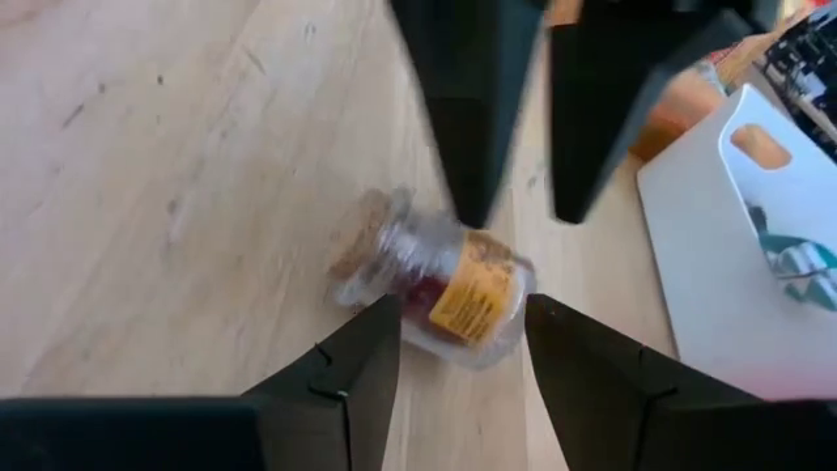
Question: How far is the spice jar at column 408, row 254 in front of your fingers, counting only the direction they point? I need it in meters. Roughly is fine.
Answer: Estimated 0.01 meters.

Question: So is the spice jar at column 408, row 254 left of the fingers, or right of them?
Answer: Left!

